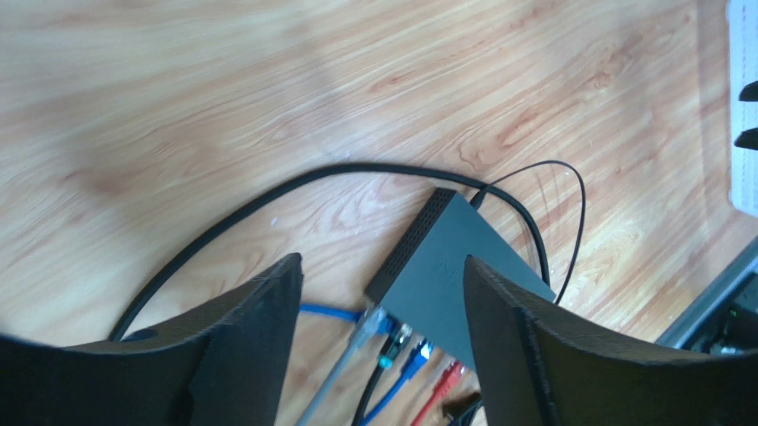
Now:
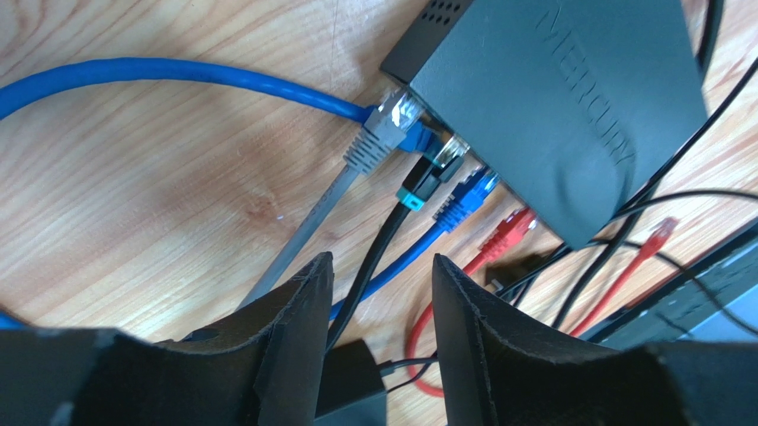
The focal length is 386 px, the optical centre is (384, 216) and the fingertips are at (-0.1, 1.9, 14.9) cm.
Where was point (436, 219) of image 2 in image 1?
[401, 372]
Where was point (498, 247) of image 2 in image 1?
[444, 388]
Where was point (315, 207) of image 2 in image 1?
[331, 371]
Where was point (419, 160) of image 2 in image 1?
[388, 338]
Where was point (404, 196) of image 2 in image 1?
[381, 358]
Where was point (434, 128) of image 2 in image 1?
[394, 320]
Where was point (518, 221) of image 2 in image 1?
[454, 369]
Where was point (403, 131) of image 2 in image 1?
[378, 323]
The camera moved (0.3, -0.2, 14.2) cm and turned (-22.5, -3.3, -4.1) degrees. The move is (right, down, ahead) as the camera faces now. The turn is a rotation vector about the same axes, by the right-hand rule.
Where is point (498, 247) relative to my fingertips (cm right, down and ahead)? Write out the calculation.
Same point in image 1: (444, 388)
Lens distortion: small
Corrected for the turn = (444, 388) rotated by (22.5, 3.3, 4.1) degrees = (455, 231)
Shift in x = 455 - 498 = -43 px
Pixels from centre = 455 - 384 = 71 px
Depth = (focal length · move right - pixels from centre · move ahead) / shift = (386 · 0.3 - 71 · 14.2) / (-43) = (115.8 - 1008.2) / (-43) = -892.4 / (-43) = 20.8 cm
Right of the camera = (x - centre x) · depth / focal length = (498 - 384) · 20.8 / 386 = 6.1 cm
Down from the camera = (y - centre y) · depth / focal length = (247 - 216) · 20.8 / 386 = 1.7 cm
From the fingertips = (right, down, depth) - fingertips = (6.1, 1.7, 20.8) - (-0.1, 1.9, 14.9) = (6.2, -0.2, 5.9) cm
If I closed now, would that point be between the fingertips? no
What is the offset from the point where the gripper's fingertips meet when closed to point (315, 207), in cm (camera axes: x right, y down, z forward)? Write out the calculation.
Same point in image 1: (331, 371)
Lens distortion: small
Corrected for the turn = (331, 371) rotated by (22.5, 3.3, 4.1) degrees = (352, 208)
Shift in x = 352 - 315 = 37 px
Pixels from centre = 352 - 384 = -32 px
Depth = (focal length · move right - pixels from centre · move ahead) / shift = (386 · 0.3 - (-32) · 14.2) / 37 = (115.8 - (-454.4)) / 37 = 570.2 / 37 = 15.4 cm
Right of the camera = (x - centre x) · depth / focal length = (315 - 384) · 15.4 / 386 = -2.8 cm
Down from the camera = (y - centre y) · depth / focal length = (207 - 216) · 15.4 / 386 = -0.4 cm
From the fingertips = (right, down, depth) - fingertips = (-2.8, -0.4, 15.4) - (-0.1, 1.9, 14.9) = (-2.7, -2.3, 0.5) cm
If I closed now, would that point be between the fingertips? no
